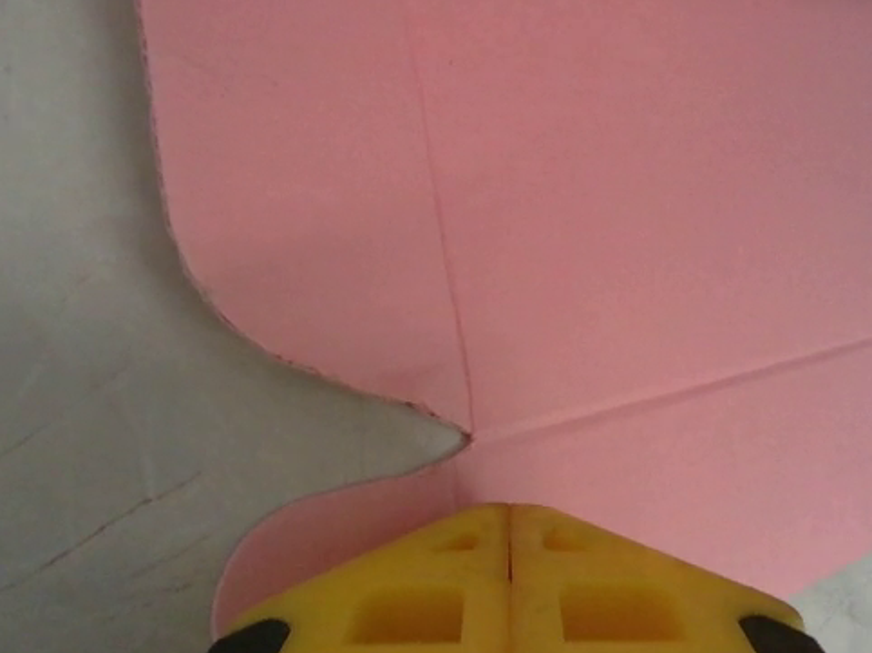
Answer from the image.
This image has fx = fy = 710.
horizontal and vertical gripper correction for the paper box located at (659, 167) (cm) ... right: 2.7, up: 3.5
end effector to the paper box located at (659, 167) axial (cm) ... 5.3
